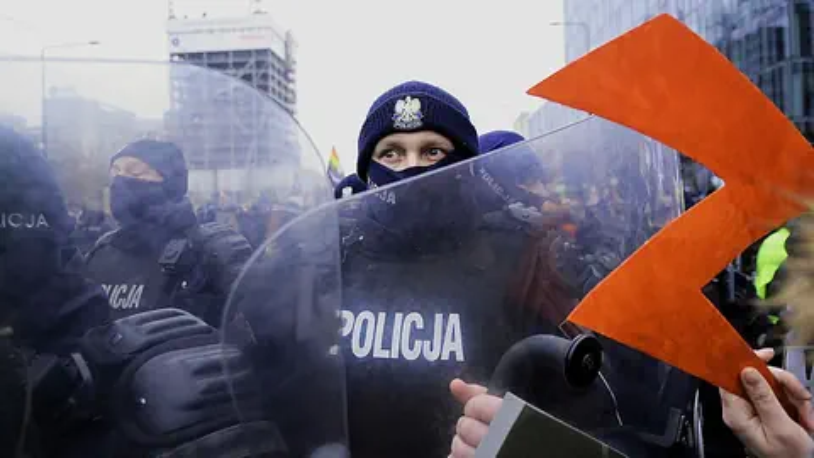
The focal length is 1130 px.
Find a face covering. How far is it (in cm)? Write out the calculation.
Position in the image: (392, 175)
Edges: (368, 178), (458, 160)
Size in the image = sqrt((458 - 368)^2 + (178 - 160)^2) = 92 px
Real size ≈ 18.0 cm
Distance = focal length * real size / size in the image = 1130 * 18.0 / 92 = 221.1 cm
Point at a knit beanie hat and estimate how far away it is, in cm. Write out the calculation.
Position in the image: (416, 119)
Edges: (362, 126), (468, 114)
Size in the image = sqrt((468 - 362)^2 + (126 - 114)^2) = 107 px
Real size ≈ 22.6 cm
Distance = focal length * real size / size in the image = 1130 * 22.6 / 107 = 238.7 cm
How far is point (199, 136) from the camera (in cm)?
171.0
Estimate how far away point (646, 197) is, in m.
1.731
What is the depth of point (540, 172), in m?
1.627
